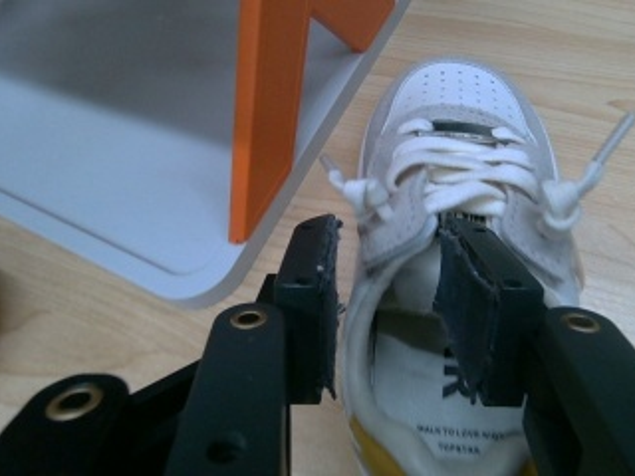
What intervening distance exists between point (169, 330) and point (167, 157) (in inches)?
3.02

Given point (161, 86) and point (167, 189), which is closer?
point (167, 189)

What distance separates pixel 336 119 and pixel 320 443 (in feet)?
0.443

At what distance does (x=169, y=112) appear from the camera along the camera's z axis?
0.691 feet

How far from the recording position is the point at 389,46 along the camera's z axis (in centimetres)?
21.6

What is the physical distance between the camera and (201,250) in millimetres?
174

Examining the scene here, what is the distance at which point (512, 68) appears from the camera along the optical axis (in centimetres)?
19.7

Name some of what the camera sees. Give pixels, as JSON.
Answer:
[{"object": "white sneaker", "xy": [471, 149]}]

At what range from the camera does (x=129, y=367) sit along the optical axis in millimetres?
169

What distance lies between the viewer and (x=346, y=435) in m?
0.144

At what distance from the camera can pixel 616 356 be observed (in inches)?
2.33

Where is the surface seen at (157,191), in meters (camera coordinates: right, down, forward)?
(-0.068, -0.020, 0.191)

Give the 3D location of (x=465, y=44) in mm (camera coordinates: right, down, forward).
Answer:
(74, -96, 208)

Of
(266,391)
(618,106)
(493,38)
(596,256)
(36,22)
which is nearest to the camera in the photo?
(266,391)

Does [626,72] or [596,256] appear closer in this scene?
[596,256]

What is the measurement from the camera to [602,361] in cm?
5.8

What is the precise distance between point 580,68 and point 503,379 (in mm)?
180

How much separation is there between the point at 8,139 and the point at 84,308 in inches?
4.02
